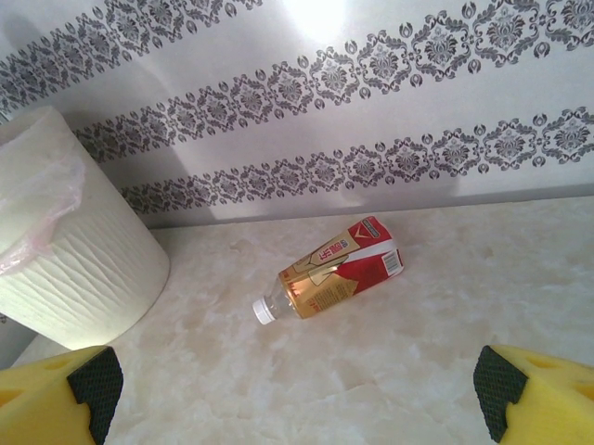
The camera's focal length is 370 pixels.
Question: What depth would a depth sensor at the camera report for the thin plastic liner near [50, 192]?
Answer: Approximately 424 mm

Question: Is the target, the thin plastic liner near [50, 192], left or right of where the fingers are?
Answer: Left

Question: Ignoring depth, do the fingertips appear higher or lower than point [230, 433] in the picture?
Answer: Higher

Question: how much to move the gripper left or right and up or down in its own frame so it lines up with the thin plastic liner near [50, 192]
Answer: Left by 289 mm, then down by 76 mm

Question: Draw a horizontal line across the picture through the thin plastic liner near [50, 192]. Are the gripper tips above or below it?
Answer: Below

